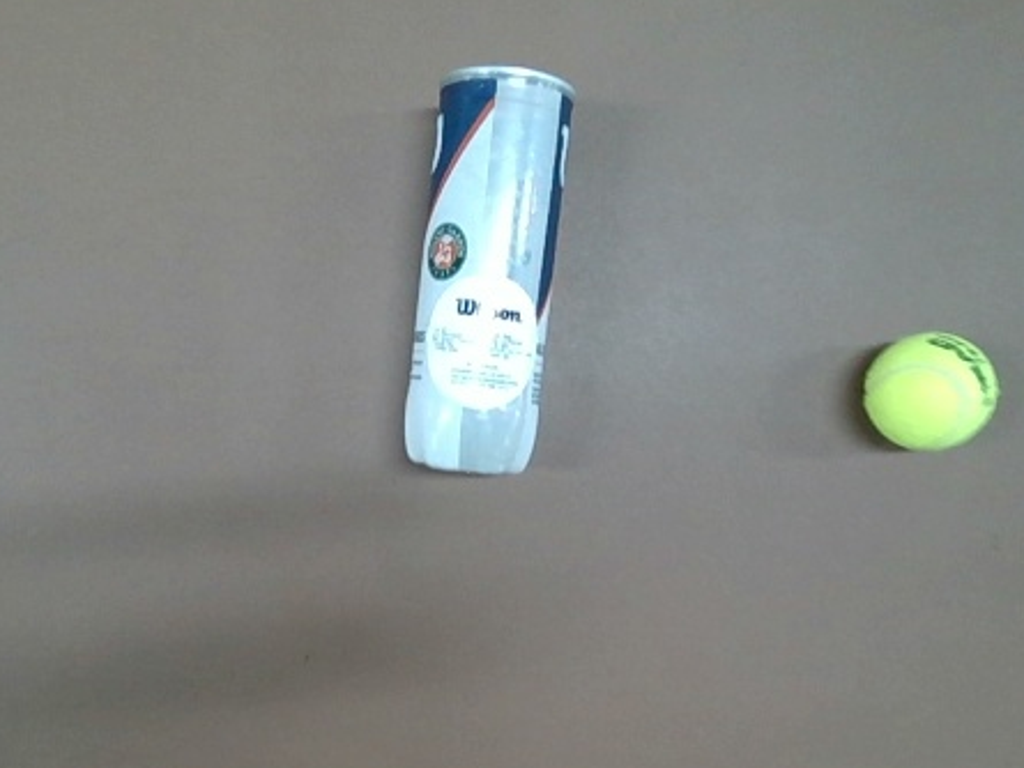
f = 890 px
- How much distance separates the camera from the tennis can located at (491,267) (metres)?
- The camera is 0.471 m from the tennis can located at (491,267).
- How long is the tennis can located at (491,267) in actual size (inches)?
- Approximately 8.3 in.
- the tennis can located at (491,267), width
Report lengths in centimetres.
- Just about 7.0 cm.
